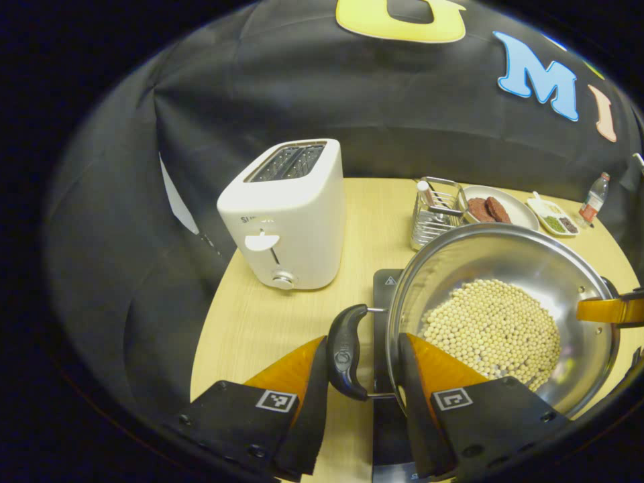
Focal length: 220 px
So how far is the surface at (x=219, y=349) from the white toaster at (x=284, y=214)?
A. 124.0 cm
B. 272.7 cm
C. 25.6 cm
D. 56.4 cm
C
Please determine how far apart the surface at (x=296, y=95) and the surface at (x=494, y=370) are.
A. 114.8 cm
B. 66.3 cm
B
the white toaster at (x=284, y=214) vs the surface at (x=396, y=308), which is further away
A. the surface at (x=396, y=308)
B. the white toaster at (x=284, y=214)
B
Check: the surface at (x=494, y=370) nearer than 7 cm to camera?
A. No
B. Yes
A
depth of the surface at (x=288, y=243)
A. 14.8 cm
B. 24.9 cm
B
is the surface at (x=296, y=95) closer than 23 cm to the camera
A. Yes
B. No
B
